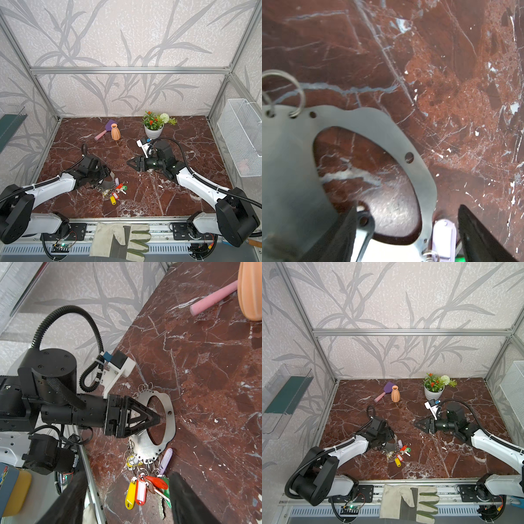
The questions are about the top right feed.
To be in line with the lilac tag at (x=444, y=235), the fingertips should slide 3.7cm right.
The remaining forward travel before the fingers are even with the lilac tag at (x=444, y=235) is 2.2cm.
